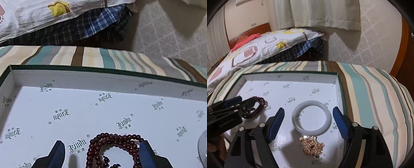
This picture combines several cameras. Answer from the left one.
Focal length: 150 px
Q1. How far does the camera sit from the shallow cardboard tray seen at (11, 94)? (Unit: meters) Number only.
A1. 0.169

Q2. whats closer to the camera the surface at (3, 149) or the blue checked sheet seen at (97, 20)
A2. surface at (3, 149)

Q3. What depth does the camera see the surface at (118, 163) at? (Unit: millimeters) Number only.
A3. 130

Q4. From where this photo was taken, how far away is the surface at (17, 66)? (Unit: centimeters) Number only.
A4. 16.9

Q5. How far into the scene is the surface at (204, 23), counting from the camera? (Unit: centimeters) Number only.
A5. 57.3

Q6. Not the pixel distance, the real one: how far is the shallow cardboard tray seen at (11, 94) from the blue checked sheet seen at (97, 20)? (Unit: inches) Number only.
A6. 22.4

